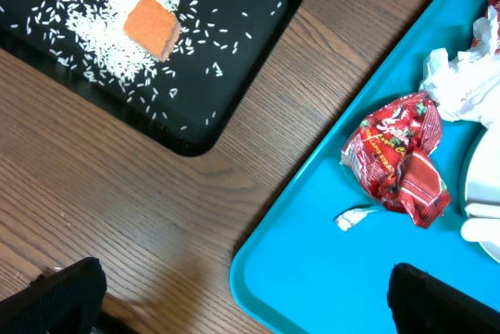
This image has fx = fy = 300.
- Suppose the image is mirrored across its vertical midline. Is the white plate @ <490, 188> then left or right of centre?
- left
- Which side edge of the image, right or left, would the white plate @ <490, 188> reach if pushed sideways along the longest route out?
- left
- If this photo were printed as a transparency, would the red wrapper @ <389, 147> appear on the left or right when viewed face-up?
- right
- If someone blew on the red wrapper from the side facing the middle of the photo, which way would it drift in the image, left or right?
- right
